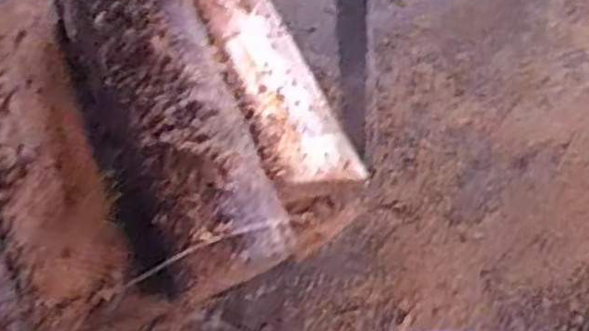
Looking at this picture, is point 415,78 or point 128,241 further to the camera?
point 415,78

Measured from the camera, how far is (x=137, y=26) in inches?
37.81

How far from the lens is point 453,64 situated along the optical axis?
158.0 cm

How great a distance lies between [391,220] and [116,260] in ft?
2.34

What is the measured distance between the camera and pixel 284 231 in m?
0.90

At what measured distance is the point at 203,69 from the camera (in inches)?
38.33

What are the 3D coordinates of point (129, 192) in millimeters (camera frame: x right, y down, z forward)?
(-201, 32, 913)

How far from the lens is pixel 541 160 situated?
4.902 feet

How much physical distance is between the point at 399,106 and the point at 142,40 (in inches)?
29.77

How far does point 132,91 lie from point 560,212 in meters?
0.95

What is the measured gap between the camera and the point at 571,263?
142.9cm

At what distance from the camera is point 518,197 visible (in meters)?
1.47

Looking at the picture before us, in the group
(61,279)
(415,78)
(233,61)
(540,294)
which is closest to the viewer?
(61,279)

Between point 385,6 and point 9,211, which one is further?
point 385,6

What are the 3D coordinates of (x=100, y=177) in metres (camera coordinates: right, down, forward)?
(-0.240, 0.014, 0.929)

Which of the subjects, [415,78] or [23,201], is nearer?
[23,201]

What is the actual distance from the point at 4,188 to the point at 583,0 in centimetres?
132.5

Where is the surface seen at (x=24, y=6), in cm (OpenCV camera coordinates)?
(-36.8, -21.8, 101.9)

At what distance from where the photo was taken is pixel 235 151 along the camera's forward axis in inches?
36.35

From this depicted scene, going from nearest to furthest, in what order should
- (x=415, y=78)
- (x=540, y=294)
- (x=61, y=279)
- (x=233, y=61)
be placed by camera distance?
1. (x=61, y=279)
2. (x=233, y=61)
3. (x=540, y=294)
4. (x=415, y=78)

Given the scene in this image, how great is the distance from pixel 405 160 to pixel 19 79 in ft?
2.68

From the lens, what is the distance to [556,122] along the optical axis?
5.006 feet

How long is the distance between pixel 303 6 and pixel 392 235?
61.0cm
